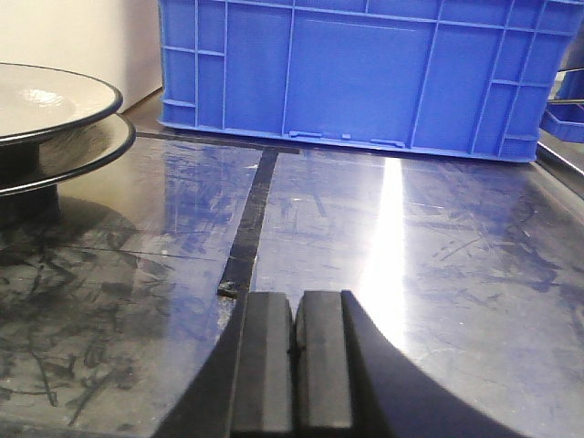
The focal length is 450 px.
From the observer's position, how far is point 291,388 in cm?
8.1

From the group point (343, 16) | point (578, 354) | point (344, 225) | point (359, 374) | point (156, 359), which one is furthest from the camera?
point (343, 16)

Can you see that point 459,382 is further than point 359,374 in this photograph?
Yes

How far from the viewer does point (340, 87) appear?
48.0cm

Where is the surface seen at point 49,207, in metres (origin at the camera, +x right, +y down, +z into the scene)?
(-0.169, 0.003, 0.318)

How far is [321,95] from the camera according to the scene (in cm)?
48.4

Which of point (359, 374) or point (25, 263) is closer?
point (359, 374)

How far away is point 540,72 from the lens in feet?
1.49

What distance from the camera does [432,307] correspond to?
266mm

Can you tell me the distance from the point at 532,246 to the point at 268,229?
7.83 inches

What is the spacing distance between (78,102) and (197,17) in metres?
0.18

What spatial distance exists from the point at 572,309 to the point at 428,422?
266 mm

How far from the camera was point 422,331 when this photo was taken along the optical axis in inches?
9.64

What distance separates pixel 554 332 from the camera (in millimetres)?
255

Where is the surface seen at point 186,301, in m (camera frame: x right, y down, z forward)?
(-0.057, 0.054, 0.247)

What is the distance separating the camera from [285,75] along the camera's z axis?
0.48 meters

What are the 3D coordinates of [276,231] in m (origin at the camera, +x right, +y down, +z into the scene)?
(-0.011, 0.020, 0.325)

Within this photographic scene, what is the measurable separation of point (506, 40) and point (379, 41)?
12.4 cm

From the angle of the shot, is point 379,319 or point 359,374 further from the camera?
point 379,319

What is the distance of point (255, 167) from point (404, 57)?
7.62 inches

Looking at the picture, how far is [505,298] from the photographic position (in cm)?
28.0

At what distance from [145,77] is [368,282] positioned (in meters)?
0.43

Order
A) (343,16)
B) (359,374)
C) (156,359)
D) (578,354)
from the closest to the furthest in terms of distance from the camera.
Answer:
(359,374) → (156,359) → (578,354) → (343,16)
